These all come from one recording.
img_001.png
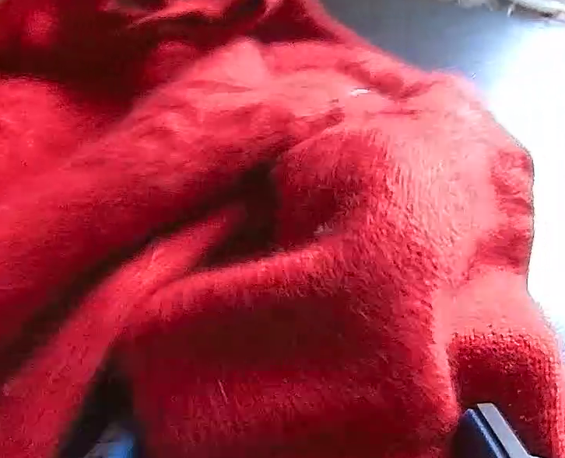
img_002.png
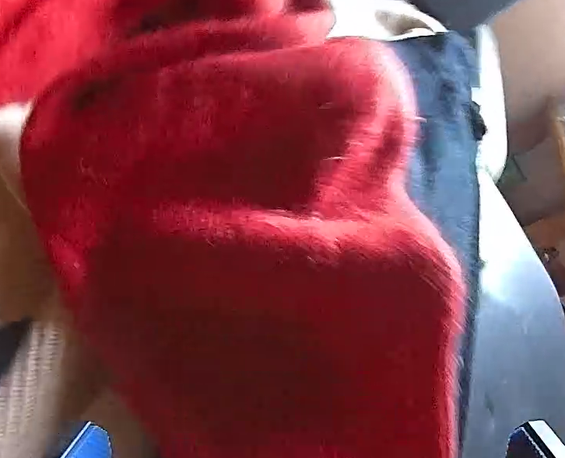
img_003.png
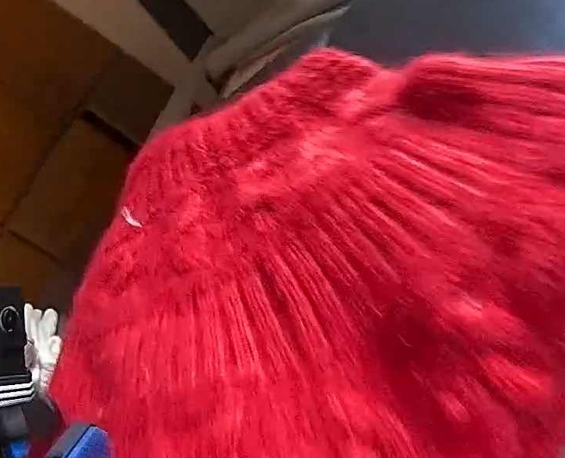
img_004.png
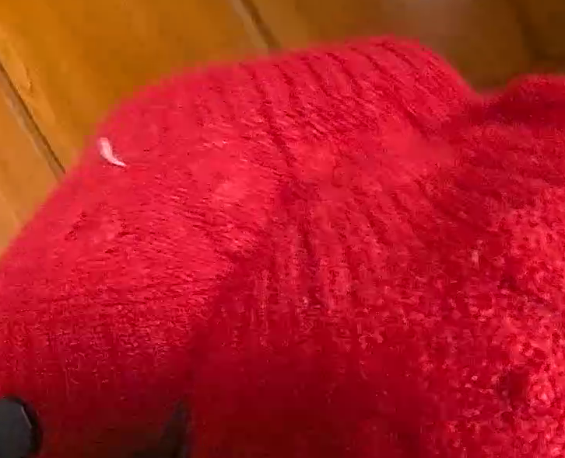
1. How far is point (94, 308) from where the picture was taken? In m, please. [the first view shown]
0.106 m
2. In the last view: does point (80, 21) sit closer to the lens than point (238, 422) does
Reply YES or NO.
NO
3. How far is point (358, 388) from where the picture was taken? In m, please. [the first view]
0.090 m
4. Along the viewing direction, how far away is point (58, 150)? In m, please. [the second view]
0.144 m
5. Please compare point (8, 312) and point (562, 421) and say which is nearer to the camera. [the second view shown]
point (8, 312)
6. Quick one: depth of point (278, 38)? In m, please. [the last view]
0.643 m
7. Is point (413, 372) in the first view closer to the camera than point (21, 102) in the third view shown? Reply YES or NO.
YES
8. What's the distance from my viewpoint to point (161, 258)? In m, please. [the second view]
0.136 m
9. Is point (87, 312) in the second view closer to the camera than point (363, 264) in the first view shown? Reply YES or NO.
NO
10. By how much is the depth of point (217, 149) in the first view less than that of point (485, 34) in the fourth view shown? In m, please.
0.500 m
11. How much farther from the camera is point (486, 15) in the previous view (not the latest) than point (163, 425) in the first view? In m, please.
0.141 m
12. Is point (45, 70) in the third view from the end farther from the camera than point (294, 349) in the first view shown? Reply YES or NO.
YES
